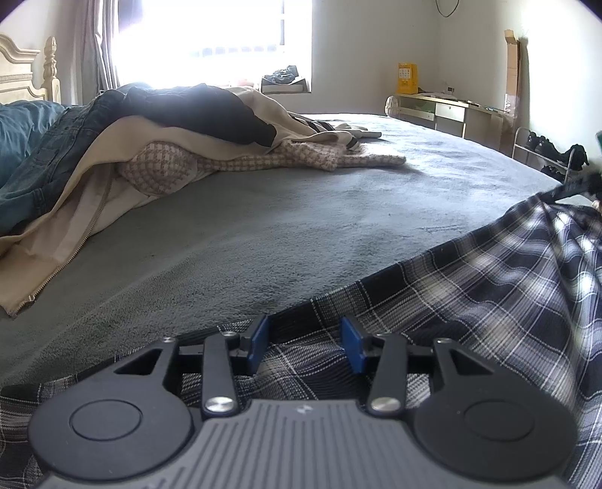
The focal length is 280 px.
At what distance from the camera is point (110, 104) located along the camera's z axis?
30.2 cm

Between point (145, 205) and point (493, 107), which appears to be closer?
point (145, 205)

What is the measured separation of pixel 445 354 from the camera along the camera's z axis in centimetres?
8.1

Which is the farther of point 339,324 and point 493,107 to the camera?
point 493,107

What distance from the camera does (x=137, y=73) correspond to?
1.65 metres

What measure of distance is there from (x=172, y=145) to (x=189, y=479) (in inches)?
15.75

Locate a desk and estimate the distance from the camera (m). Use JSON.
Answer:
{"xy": [444, 109], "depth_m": 1.553}

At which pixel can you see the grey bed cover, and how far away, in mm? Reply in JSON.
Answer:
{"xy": [301, 226], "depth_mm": 271}

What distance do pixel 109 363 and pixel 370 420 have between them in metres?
0.15

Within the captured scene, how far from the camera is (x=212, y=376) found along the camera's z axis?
0.07m

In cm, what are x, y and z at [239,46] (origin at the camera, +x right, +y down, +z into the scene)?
(-58.4, -194.0, 200.2)

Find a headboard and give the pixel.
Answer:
(23, 75)

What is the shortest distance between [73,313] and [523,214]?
1.630 ft

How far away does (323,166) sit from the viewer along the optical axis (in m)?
0.43

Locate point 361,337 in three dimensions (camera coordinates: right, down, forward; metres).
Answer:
(0.024, 0.032, 0.110)

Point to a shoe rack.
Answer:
(546, 151)

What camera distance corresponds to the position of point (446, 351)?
0.08 m

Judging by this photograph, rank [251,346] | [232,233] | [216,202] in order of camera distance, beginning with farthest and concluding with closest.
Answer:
[216,202]
[232,233]
[251,346]

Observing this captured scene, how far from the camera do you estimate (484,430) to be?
0.04 m

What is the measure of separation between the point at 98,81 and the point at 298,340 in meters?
2.16

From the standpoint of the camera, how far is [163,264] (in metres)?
0.22
